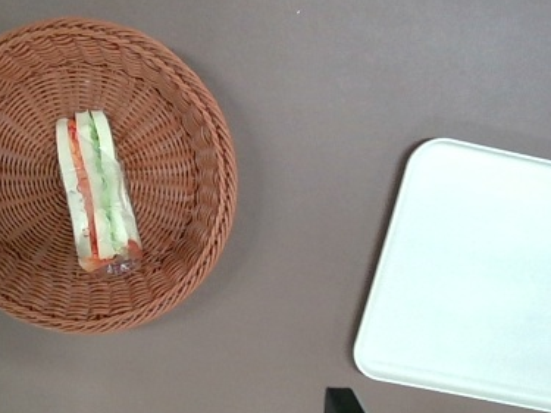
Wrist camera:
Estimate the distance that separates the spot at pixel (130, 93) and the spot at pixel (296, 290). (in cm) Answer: 26
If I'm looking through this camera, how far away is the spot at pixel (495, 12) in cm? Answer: 57
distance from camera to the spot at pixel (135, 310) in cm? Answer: 54
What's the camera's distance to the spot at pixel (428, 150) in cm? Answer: 59
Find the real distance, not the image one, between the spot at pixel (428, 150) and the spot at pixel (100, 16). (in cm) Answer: 35
